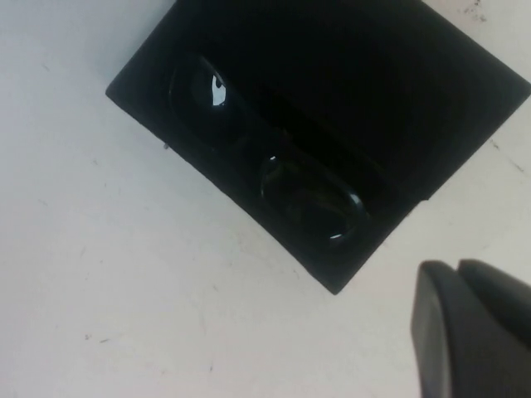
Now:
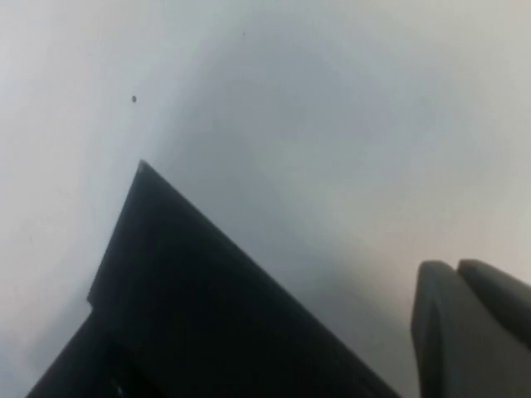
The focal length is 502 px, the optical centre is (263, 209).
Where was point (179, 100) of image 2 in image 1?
out of view
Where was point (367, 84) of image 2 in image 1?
out of view
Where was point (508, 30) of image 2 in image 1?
out of view
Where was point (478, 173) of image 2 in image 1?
out of view
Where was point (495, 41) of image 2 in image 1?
out of view
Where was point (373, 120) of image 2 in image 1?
out of view
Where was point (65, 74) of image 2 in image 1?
out of view
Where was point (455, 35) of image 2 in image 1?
out of view
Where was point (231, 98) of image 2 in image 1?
out of view
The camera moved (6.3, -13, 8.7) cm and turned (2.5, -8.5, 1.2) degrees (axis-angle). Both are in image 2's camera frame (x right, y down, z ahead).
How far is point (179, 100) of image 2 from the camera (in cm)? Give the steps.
In image 1: out of view, so can't triangulate
Depth by eye ≈ 27.9 cm
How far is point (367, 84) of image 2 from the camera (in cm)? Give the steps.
In image 1: out of view, so can't triangulate
Depth by eye ≈ 24.1 cm
